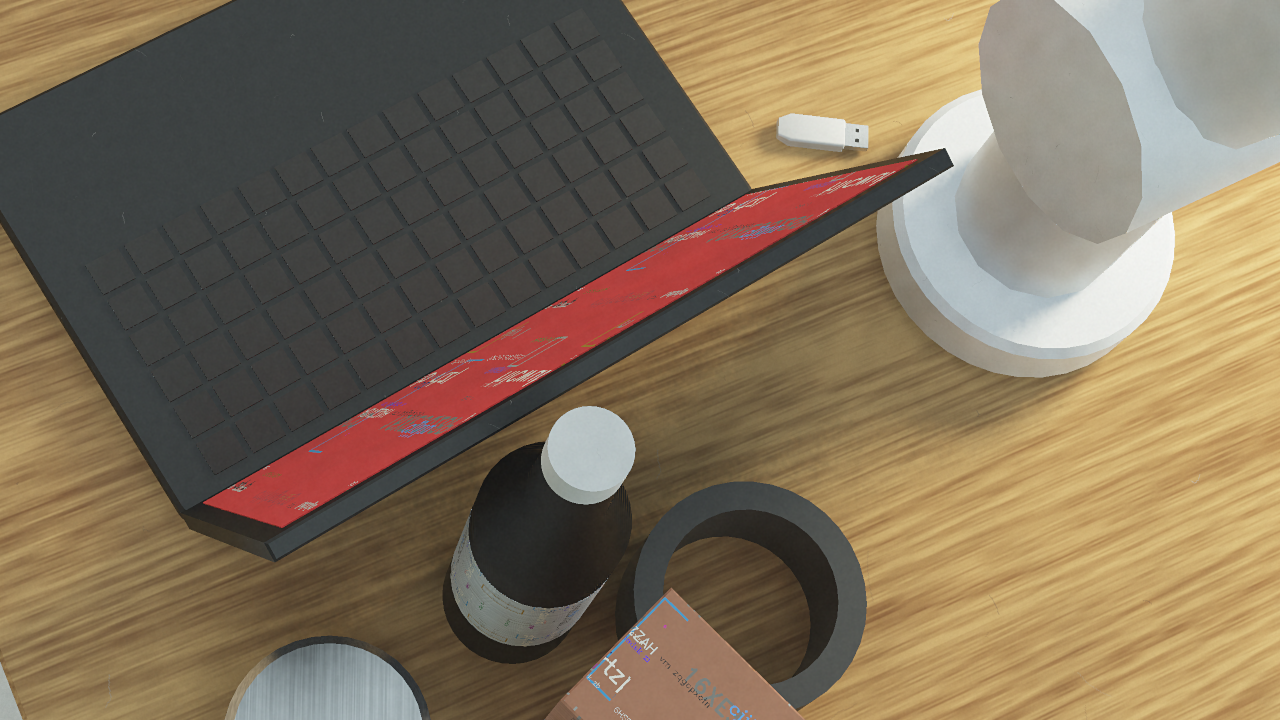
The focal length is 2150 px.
**Question:** Estimate the distance that separates the laptop @ (381, 236) and the bottle @ (542, 538). Tell me briefly.
**Answer:** Roughly 24.2cm.

**Question:** Using depth, how far is the spot at pixel (838, 147) from the plug @ (821, 133)? Answer in a sentence.
**Answer:** It comes to 1.1cm.

**Question:** Which of the two, the spot at pixel (573, 638) or the bottle @ (542, 538), is further from the camera? Answer in a sentence.
**Answer:** It's the spot at pixel (573, 638).

**Question:** So how far away from us is the plug @ (821, 133) in this picture? Answer in a sentence.
**Answer:** Its depth is about 103.2cm.

